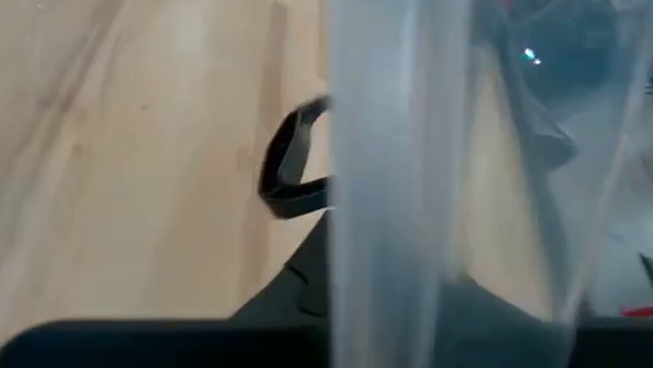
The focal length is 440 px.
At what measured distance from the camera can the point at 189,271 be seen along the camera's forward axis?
196 mm

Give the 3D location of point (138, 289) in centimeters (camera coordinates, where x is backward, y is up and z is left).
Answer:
(-17.9, -4.3, 7.8)

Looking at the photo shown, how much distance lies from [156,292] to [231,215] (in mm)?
54

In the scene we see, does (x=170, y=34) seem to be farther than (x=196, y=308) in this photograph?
Yes

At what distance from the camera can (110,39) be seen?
0.214m

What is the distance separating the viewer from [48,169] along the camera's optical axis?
0.567 feet

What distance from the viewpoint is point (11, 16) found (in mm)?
185

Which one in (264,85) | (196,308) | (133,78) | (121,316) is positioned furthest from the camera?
(264,85)

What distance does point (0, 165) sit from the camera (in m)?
0.162

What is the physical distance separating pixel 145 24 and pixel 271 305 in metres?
0.220

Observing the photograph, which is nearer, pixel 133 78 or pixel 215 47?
pixel 133 78

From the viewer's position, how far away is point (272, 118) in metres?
0.269

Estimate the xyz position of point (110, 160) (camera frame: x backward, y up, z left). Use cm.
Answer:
(-19.1, 1.1, 9.7)

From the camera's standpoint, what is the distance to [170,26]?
0.243 meters

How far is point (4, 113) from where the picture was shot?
0.555 feet

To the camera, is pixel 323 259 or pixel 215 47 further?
pixel 215 47

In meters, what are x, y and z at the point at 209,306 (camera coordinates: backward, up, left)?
(-0.196, -0.055, 0.052)

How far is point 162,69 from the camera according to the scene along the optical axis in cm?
22.8

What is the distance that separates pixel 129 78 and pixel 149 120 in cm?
2.4

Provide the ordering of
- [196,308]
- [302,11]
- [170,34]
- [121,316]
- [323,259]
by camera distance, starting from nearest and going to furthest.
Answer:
[323,259]
[121,316]
[196,308]
[170,34]
[302,11]

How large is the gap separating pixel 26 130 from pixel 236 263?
0.356ft

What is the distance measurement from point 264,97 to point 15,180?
0.477ft

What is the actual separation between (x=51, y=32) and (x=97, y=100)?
39mm
